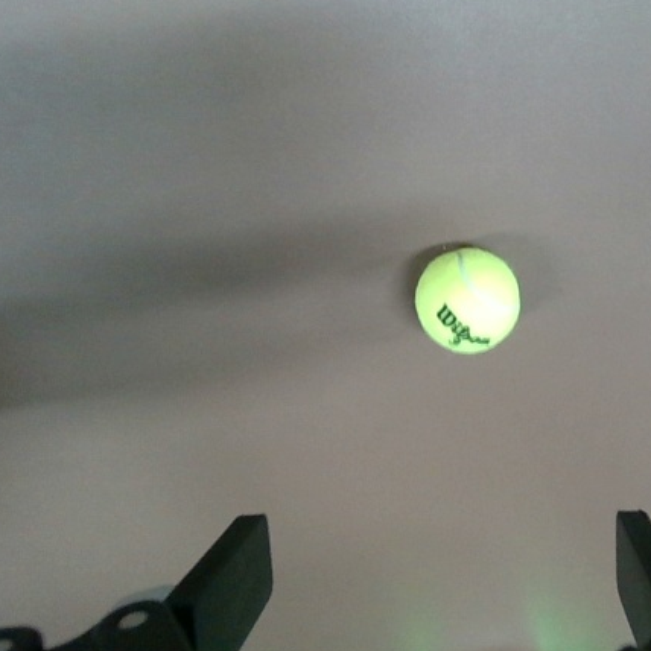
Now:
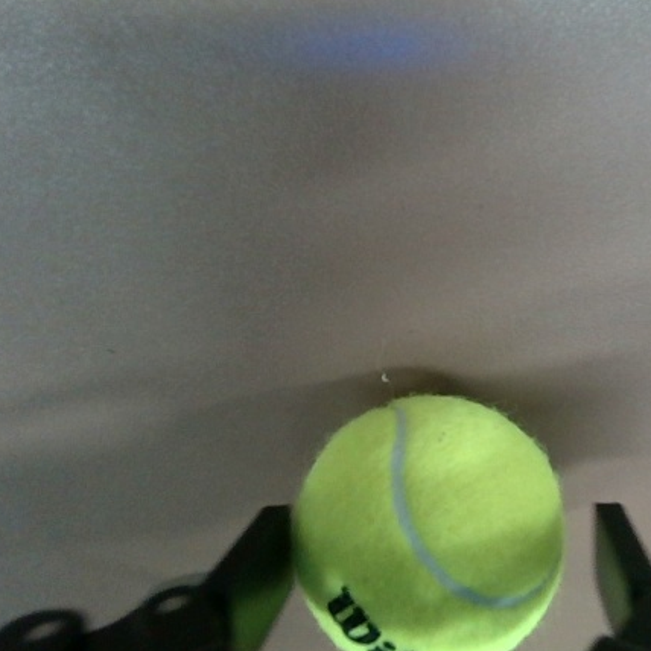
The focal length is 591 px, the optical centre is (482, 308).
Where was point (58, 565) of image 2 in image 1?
[298, 335]
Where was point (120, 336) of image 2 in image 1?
[347, 225]
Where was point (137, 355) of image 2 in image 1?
[352, 233]
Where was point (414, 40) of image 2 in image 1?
[469, 115]
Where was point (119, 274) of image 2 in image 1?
[352, 199]
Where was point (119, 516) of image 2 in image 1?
[329, 310]
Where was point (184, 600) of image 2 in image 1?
on the gripper
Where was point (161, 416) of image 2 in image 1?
[356, 261]
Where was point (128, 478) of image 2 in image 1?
[337, 291]
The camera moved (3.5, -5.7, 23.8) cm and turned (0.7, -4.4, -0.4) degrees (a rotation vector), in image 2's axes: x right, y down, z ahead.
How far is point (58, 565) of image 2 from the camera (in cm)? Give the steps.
Same point in image 1: (298, 335)
Lens distortion: small
Corrected for the turn = (298, 335) rotated by (-0.7, 4.4, 0.4) degrees = (346, 341)
Parallax in x = 346 − 58 = 288 px
Pixels from centre = 346 − 482 = -136 px
Depth = (focal length × move right − pixels from centre × move ahead) / parallax = (591 × 3.5 − (-136) × 23.8) / 288 = (2068.5 − (-3236.8)) / 288 = 5305.3 / 288 = 18.4 cm
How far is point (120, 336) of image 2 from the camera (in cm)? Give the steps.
Same point in image 1: (347, 225)
Lens distortion: small
Corrected for the turn = (347, 225) rotated by (-0.7, 4.4, 0.4) degrees = (395, 233)
Parallax in x = 395 − 120 = 275 px
Pixels from centre = 395 − 482 = -87 px
Depth = (focal length × move right − pixels from centre × move ahead) / parallax = (591 × 3.5 − (-87) × 23.8) / 275 = (2068.5 − (-2070.6)) / 275 = 4139.1 / 275 = 15.1 cm
